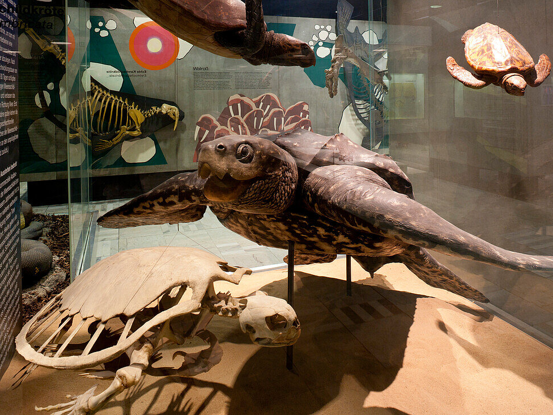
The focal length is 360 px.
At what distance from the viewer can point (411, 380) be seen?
1314 millimetres

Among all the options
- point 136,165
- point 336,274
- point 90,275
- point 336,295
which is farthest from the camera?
point 336,274

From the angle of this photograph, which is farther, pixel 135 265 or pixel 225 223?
pixel 225 223

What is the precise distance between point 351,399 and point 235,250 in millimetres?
1178

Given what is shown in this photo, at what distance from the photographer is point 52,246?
243 cm

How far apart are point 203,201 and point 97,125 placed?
70 centimetres

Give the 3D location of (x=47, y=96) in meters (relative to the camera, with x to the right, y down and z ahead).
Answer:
(-1.31, -0.63, 2.04)

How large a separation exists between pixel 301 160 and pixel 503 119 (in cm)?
85

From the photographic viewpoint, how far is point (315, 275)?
7.27ft

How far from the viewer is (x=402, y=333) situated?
1587mm

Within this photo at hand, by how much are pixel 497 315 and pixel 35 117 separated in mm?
2658

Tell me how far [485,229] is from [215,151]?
51.4 inches

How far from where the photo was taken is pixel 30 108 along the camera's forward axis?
189 cm

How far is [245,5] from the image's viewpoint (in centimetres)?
113

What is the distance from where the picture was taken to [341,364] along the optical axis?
139 cm

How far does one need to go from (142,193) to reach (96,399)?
85 cm

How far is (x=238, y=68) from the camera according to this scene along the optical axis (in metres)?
1.39

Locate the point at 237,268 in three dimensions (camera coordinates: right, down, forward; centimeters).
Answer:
(-15, 23, 133)

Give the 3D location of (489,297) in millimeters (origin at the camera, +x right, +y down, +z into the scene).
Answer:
(1077, 454, 1808)

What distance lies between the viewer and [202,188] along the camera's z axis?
133 centimetres

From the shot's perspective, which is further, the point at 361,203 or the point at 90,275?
the point at 90,275

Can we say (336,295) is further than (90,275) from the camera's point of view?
Yes

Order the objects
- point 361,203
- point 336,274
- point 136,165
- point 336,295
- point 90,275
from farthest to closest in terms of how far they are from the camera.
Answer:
point 336,274
point 336,295
point 136,165
point 90,275
point 361,203
